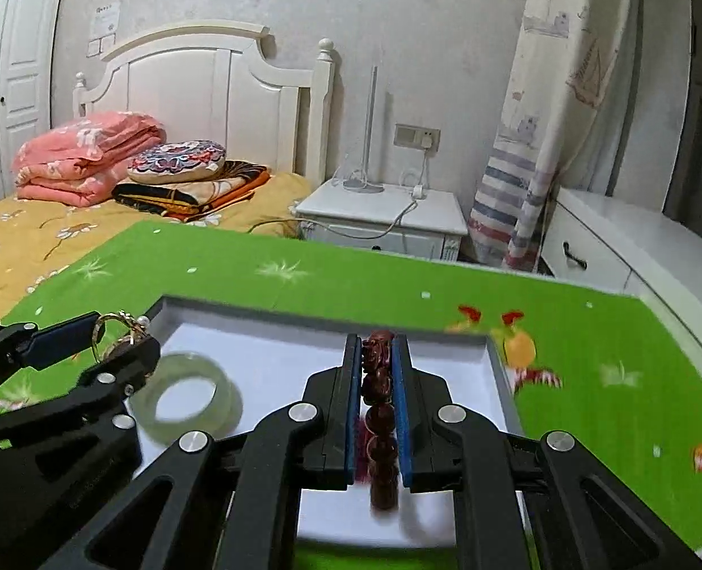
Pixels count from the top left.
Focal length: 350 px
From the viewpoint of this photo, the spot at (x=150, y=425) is 20 centimeters away.
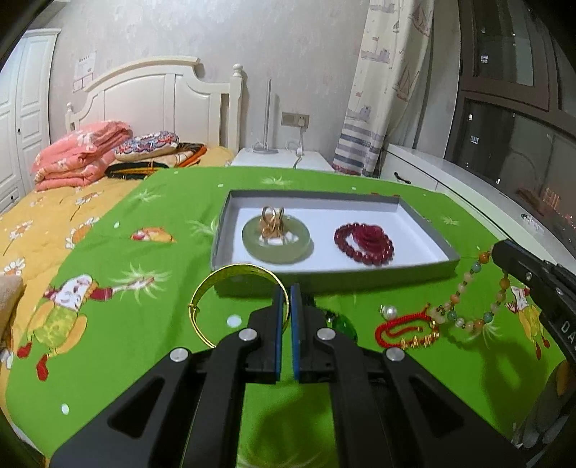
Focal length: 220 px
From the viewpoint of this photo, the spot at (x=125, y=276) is 19 centimeters away.
